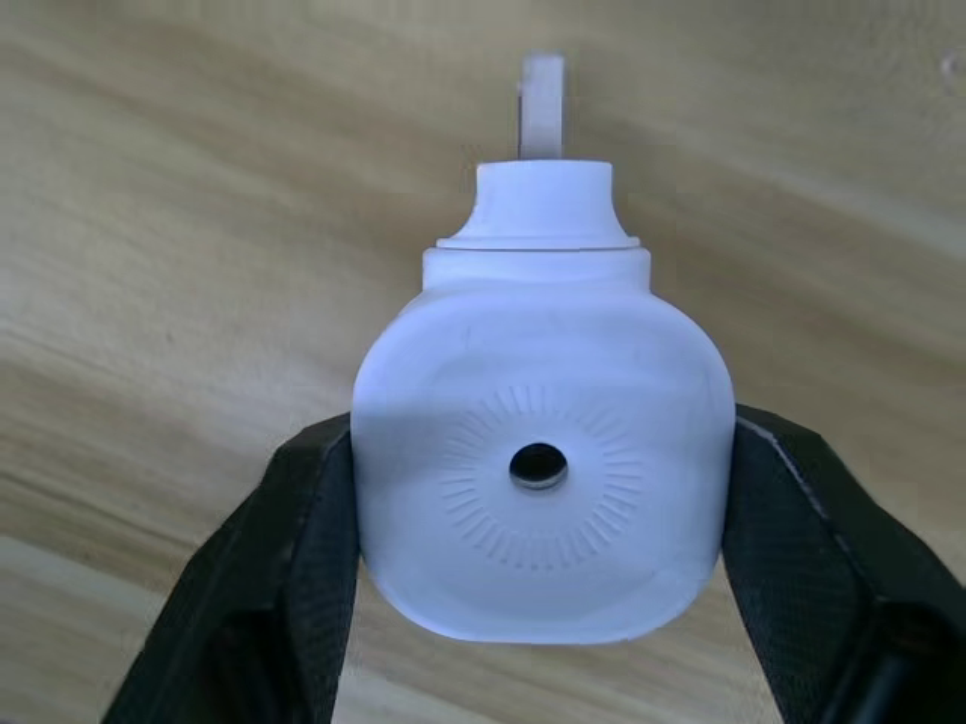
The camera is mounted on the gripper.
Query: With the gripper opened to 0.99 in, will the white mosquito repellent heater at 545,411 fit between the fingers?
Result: no
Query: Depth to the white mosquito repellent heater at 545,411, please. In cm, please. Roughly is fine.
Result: The estimated depth of the white mosquito repellent heater at 545,411 from the camera is 8 cm.
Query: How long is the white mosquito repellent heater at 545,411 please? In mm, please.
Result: In real life, the white mosquito repellent heater at 545,411 is about 91 mm long.
